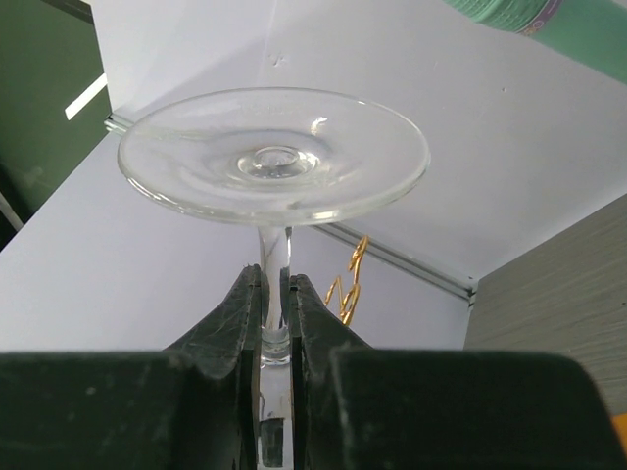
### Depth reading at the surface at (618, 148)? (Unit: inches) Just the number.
24.0

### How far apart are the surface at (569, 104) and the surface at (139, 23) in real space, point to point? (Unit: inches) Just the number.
27.4

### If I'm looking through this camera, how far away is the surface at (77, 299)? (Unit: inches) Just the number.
31.2

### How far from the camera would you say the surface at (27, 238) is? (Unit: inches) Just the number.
32.1

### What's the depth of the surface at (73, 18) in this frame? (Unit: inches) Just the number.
46.8

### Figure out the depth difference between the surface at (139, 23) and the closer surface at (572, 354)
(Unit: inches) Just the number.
5.6

